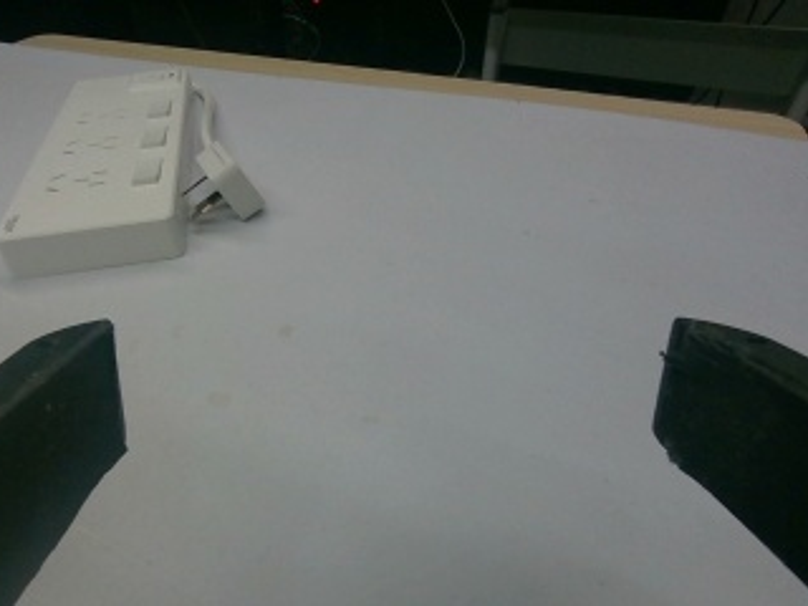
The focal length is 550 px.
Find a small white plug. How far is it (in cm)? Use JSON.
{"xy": [233, 185], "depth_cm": 28.5}
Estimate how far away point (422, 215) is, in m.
0.298
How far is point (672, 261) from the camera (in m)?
0.260
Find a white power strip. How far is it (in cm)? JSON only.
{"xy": [97, 215], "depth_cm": 27.0}
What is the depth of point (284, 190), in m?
0.325
